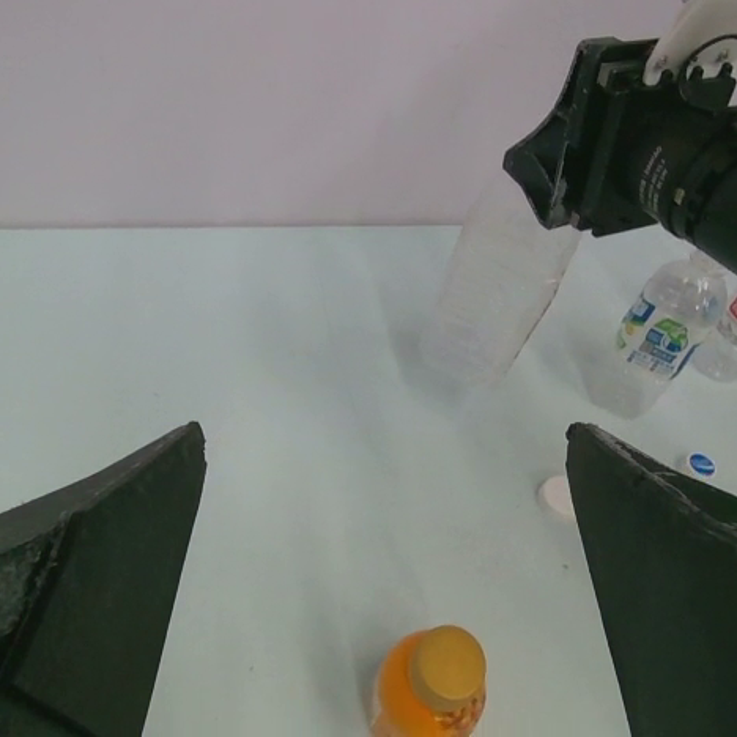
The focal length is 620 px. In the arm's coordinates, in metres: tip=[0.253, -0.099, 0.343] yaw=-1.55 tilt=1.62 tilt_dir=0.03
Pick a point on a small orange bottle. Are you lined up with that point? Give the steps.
Small orange bottle: pixel (430, 681)
Going straight down, the gripper lands: below the picture
Gap right in the picture ≈ 0.056 m
Gap up in the picture ≈ 0.007 m
Picture right, in the arm's axes = (cos(yaw), sin(yaw)) = (cos(-1.55), sin(-1.55)) = (0.021, -1.000)
Picture up, in the arm's axes = (-sin(yaw), cos(yaw)) = (1.000, 0.021)
Move = gap right × picture right + gap up × picture up = 0.056 × (0.021, -1.000) + 0.007 × (1.000, 0.021) = (0.008, -0.056) m
Goal = tip + move = (0.253, -0.099) + (0.008, -0.056) = (0.261, -0.155) m
Length of the move = √(0.008² + (-0.056)²) = 0.057 m
Lined up (within 0.02 m)? 0.057 ≥ 0.02, so no
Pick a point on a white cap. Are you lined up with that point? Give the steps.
White cap: pixel (553, 493)
Going straight down, the gripper lands: below the picture
Gap right in the picture ≈ 0.198 m
Gap up in the picture ≈ 0.196 m
Picture right, in the arm's axes = (cos(yaw), sin(yaw)) = (cos(-1.55), sin(-1.55)) = (0.021, -1.000)
Picture up, in the arm's axes = (-sin(yaw), cos(yaw)) = (1.000, 0.021)
Move = gap right × picture right + gap up × picture up = 0.198 × (0.021, -1.000) + 0.196 × (1.000, 0.021) = (0.200, -0.194) m
Goal = tip + move = (0.253, -0.099) + (0.200, -0.194) = (0.453, -0.293) m
Length of the move = √(0.200² + (-0.194)²) = 0.279 m
Lined up (within 0.02 m)? 0.279 ≥ 0.02, so no
